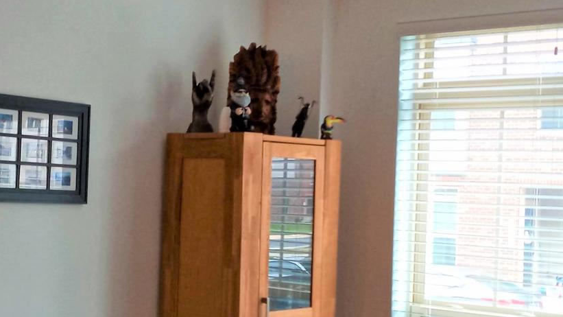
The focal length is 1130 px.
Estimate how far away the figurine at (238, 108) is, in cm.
465.2
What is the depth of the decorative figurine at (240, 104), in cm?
465.2
